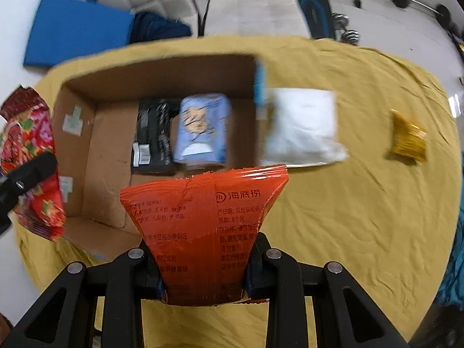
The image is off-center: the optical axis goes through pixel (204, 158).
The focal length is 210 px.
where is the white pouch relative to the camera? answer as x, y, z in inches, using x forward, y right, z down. (9.4, 5.0, -1.8)
